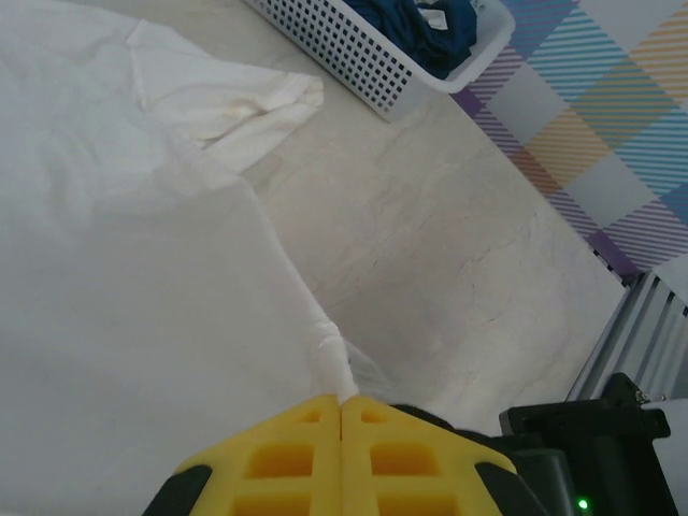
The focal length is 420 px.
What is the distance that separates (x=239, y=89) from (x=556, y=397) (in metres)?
0.48

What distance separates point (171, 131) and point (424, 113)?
0.34 metres

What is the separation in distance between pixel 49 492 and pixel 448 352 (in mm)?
338

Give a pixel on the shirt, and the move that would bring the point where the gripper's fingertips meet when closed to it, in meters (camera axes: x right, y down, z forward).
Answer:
(129, 216), offset (-0.176, -0.071, 0.260)

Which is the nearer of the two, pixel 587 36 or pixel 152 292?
pixel 152 292

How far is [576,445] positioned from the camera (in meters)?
0.20

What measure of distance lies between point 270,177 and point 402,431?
1.263ft

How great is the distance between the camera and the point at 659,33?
0.49 meters

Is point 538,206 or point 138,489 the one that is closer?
point 138,489

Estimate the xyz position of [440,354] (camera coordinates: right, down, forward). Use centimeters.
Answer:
(10.2, 9.4, 41.9)

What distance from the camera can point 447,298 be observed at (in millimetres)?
453

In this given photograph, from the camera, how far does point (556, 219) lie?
587 millimetres

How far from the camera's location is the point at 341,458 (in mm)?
65

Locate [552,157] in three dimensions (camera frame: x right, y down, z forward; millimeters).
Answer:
(325, -155, 636)

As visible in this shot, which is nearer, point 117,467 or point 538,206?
point 117,467

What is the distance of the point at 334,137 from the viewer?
0.49 metres

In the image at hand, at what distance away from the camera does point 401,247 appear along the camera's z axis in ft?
1.51

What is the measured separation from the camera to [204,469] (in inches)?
2.45
